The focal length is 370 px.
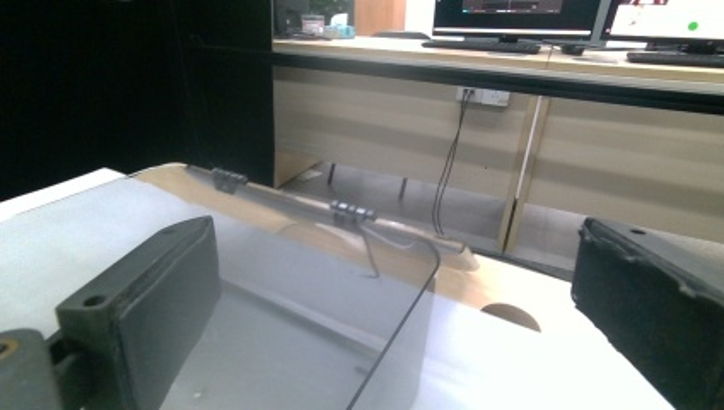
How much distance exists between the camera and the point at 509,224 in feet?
4.690

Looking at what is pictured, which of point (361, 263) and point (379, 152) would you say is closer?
point (361, 263)

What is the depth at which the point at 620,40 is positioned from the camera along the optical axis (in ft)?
4.170

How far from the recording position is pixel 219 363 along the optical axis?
24.1 cm

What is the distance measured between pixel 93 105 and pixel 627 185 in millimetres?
1702

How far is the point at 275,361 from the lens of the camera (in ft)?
0.796

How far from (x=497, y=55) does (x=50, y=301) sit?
1.312m

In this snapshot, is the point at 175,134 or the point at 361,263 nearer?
the point at 361,263

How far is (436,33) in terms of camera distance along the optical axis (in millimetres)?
1597

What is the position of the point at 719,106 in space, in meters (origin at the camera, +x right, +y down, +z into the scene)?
(0.695, -0.189, 0.717)

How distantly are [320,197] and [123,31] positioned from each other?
1.064 meters

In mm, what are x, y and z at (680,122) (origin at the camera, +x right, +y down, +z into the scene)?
(911, -234, 1051)

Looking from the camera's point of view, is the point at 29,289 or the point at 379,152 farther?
the point at 379,152

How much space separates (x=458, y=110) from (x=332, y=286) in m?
1.136

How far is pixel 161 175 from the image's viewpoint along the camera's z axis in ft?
1.684

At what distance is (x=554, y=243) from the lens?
5.118ft

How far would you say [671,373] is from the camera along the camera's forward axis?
0.205 feet

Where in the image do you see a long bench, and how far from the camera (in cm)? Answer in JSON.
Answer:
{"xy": [477, 69], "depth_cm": 91.3}
